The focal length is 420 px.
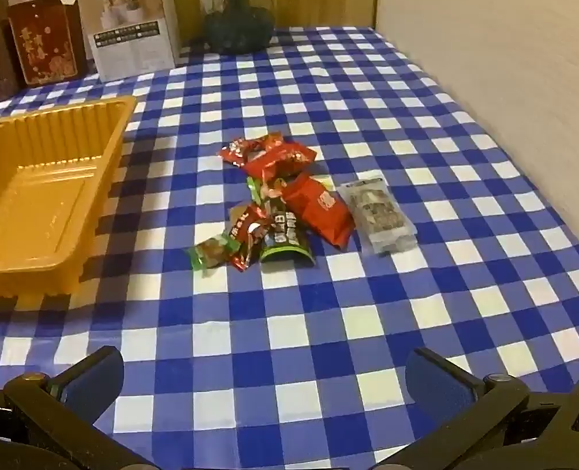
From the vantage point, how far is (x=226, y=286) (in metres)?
0.342

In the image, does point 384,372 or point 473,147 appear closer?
point 384,372

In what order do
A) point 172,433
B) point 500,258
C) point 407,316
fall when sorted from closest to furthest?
1. point 172,433
2. point 407,316
3. point 500,258

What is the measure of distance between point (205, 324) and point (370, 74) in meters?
0.497

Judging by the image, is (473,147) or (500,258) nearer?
(500,258)

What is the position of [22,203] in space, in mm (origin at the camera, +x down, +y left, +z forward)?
(-38, 306, 429)

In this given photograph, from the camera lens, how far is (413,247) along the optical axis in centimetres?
37.0

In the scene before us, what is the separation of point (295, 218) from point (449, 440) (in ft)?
1.032

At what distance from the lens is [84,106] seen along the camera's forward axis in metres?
0.457

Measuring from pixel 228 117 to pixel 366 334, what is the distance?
353 mm

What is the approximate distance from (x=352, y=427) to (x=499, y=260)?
20.6 centimetres

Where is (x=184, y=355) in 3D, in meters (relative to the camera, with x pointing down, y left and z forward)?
(0.086, 0.075, 0.294)

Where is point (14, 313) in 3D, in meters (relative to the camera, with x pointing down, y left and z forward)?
(0.067, 0.239, 0.318)

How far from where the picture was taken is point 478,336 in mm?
301

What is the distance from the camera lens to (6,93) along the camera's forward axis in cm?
64.0

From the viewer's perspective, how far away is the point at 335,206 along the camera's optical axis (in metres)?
0.375

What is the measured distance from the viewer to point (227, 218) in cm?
40.0

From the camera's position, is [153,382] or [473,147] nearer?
[153,382]

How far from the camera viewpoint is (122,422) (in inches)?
10.02

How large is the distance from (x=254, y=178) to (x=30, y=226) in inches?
9.62

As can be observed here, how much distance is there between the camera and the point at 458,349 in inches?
11.58

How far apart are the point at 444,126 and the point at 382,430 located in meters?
0.405

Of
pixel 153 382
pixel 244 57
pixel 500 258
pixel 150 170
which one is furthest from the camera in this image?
pixel 244 57
